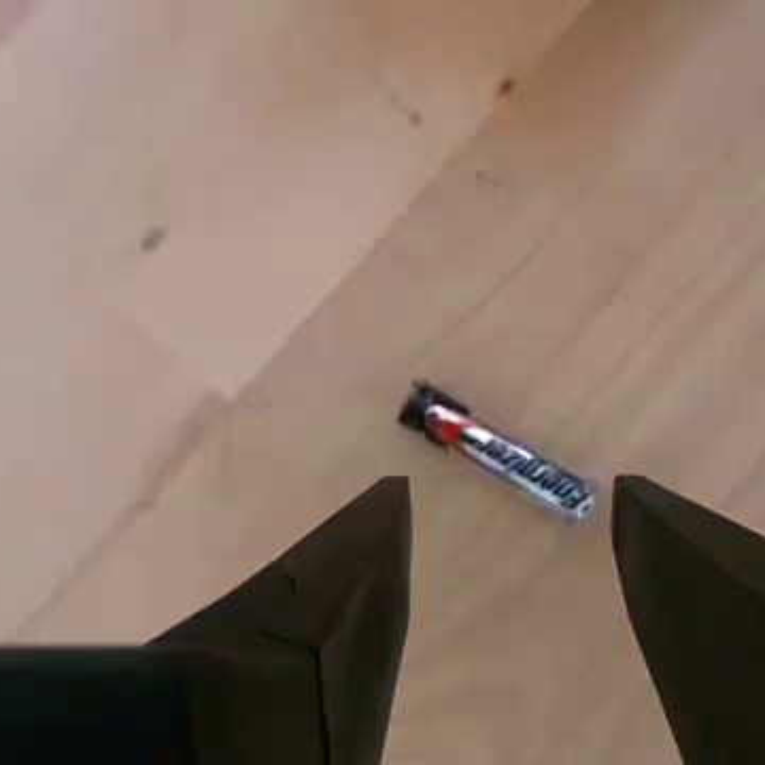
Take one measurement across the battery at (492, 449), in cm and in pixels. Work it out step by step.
Real size: about 4.5 cm
Edge pixels: (408, 399), (592, 509)
Size in pixels = sqrt((592 - 408)^2 + (509 - 399)^2) = 214 px
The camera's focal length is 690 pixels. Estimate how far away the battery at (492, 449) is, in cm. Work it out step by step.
Distance from the camera = focal length * real size / size in pixels = 690 * 4.5 / 214 = 14.5 cm
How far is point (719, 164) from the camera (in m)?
0.151
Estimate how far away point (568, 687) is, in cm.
14.4
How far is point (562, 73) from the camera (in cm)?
15.2
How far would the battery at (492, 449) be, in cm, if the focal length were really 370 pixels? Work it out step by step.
Distance from the camera = focal length * real size / size in pixels = 370 * 4.5 / 214 = 7.8 cm
